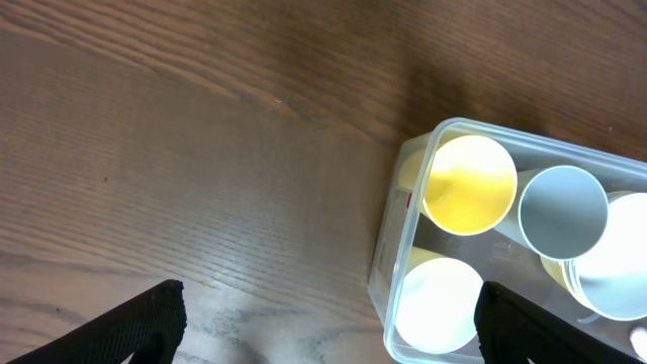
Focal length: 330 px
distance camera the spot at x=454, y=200 I'd say 31.2 cm.
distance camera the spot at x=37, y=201 I'd say 29.2 cm.
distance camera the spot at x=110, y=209 I'd say 30.0 cm.
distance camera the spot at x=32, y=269 I'd say 29.5 cm.
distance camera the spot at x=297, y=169 I'd say 31.9 cm.
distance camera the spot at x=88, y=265 I'd say 30.1 cm.
